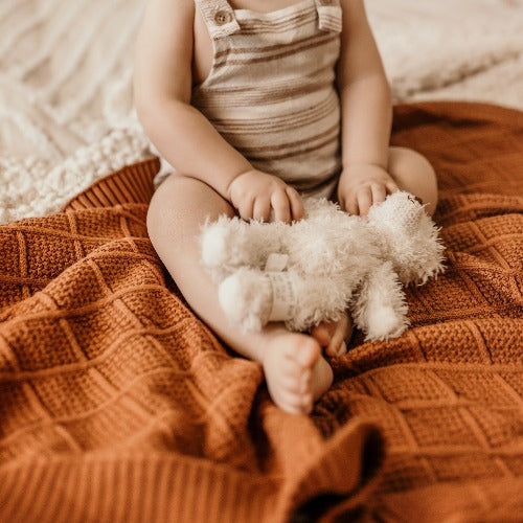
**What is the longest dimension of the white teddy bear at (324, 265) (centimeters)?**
The estimated length of the white teddy bear at (324, 265) is 23.3 cm.

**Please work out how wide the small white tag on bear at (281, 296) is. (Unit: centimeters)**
To fit around the small white tag on bear at (281, 296), the fingers should spread 2.2 cm.

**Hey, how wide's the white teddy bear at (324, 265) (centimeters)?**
Measured across, the white teddy bear at (324, 265) comes to 12.0 cm.

